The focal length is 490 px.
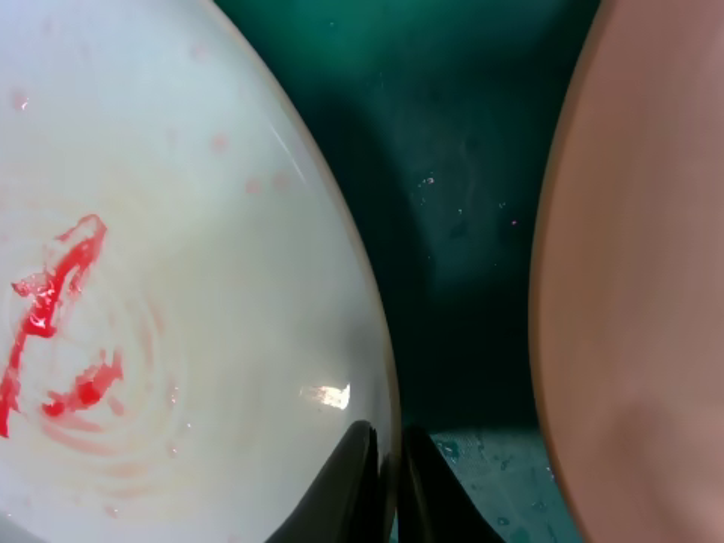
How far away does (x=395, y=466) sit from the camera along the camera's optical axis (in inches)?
3.60

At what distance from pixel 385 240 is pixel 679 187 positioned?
0.051 meters

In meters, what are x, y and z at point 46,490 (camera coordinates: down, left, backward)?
(0.060, 0.087, -0.138)

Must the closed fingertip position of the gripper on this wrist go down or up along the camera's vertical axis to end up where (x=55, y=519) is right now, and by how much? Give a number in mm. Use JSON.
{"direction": "down", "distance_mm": 36}

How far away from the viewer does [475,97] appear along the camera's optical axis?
0.272 feet

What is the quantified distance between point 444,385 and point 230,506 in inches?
2.55

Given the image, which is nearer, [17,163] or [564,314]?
[564,314]

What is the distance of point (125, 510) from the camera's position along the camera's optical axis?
0.426ft

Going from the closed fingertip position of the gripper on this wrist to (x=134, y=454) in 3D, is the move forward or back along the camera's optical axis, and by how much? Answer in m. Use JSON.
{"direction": "forward", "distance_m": 0.028}

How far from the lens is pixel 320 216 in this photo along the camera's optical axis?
97 mm

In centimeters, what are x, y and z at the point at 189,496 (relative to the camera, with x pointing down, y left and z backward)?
(5.6, 4.3, -12.4)

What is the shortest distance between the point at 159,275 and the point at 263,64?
0.050 meters

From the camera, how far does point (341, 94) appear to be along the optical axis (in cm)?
9.0

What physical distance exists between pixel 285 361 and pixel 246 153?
0.044 m

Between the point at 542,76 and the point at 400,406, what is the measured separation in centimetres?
6.8

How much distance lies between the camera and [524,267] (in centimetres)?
8.8

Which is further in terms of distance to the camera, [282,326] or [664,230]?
[282,326]

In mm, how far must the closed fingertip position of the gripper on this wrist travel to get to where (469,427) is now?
19

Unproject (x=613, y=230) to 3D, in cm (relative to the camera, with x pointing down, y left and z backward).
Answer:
(-0.7, -4.2, -8.1)

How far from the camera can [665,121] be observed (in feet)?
0.241

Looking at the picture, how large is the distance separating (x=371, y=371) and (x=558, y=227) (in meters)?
0.047

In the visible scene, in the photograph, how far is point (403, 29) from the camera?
83 millimetres

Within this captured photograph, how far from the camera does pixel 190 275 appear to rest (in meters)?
0.108

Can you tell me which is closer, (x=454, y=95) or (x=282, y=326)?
(x=454, y=95)

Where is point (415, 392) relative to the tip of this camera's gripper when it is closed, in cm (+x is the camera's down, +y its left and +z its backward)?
(-0.9, -0.7, -0.6)
